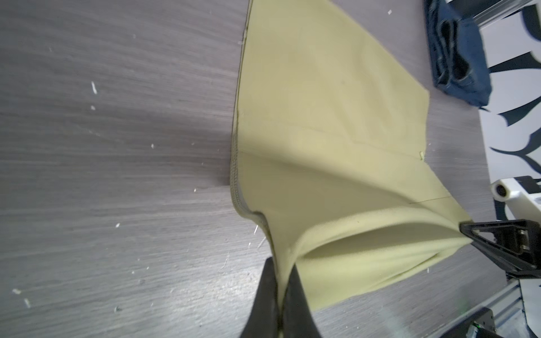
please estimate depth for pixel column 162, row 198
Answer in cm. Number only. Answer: 18.7
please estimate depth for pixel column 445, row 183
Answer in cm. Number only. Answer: 42.5
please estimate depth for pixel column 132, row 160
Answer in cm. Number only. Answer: 18.0
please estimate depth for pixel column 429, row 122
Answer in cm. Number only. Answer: 42.8
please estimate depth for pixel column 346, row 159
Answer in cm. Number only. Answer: 29.6
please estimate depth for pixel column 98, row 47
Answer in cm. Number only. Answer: 17.9
